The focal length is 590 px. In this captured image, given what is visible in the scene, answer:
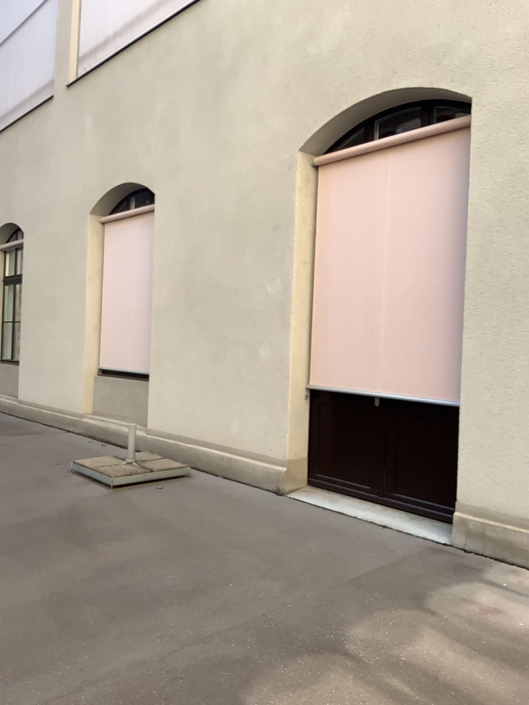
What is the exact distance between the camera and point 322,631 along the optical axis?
284 cm

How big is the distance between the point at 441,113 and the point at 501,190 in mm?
1066

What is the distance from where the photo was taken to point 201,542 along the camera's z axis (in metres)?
3.99

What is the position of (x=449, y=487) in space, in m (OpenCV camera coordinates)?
(1.50, 1.12, 4.82)

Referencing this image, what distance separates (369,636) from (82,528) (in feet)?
7.39

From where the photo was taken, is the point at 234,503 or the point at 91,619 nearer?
the point at 91,619

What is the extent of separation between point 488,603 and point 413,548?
871 millimetres

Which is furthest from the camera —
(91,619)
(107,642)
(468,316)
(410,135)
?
(410,135)

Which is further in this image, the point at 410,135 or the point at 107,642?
the point at 410,135

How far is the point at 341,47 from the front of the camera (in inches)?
196

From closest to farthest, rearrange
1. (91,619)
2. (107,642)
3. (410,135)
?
(107,642) → (91,619) → (410,135)

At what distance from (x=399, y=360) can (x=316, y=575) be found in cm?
197

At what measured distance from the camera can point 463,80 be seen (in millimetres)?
4195

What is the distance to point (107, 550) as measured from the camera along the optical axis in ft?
12.4

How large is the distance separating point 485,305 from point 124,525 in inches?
117

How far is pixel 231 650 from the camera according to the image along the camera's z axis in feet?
8.73

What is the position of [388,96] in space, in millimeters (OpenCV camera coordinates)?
(972, -2012, 4684)

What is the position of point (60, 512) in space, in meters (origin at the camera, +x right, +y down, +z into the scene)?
(-1.56, 1.23, 4.50)

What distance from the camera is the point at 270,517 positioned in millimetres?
4605

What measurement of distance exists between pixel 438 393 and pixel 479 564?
4.13ft

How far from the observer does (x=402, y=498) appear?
482 centimetres

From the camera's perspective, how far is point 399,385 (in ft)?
15.6
